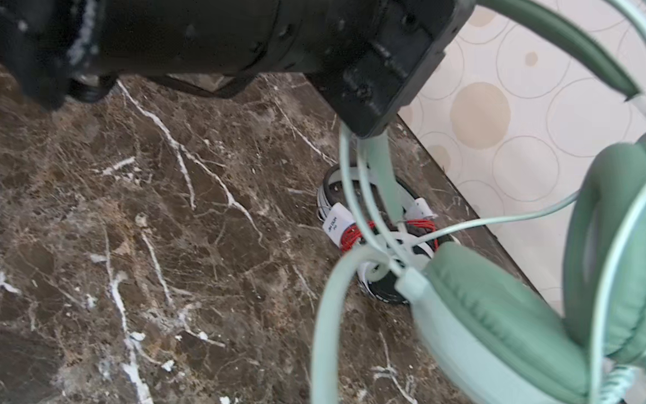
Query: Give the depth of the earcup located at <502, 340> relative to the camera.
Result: Close to 16.3 cm.
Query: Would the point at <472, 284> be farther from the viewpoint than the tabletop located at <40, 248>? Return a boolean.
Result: false
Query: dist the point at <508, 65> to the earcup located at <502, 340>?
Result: Best guess: 52.0 cm.
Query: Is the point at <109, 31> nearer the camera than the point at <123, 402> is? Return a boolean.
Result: true
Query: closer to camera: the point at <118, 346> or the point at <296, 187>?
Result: the point at <118, 346>
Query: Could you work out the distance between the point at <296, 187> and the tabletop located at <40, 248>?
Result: Straight line: 28.5 cm.
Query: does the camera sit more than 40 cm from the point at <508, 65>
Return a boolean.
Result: true
